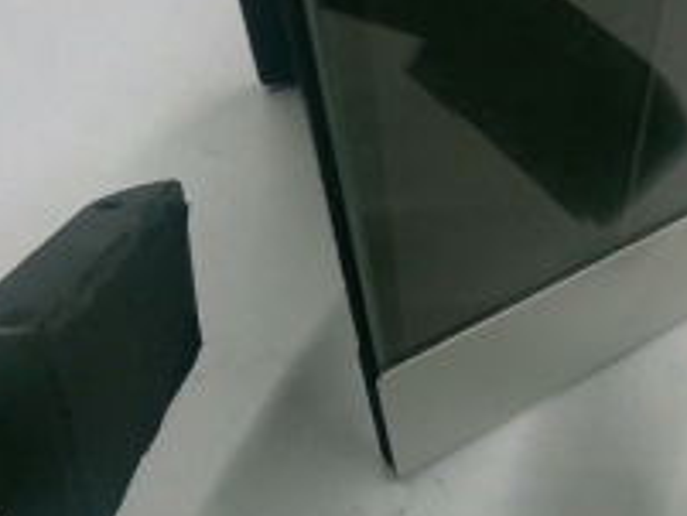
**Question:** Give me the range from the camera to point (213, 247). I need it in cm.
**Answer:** Roughly 13.6 cm.

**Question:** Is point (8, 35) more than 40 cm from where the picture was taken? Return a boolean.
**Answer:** False

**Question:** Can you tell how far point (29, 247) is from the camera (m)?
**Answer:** 0.139 m or so.

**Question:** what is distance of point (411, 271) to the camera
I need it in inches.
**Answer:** 2.9 in, roughly.

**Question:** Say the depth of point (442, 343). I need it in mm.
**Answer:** 85 mm, roughly.

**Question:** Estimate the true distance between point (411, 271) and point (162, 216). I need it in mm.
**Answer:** About 33 mm apart.

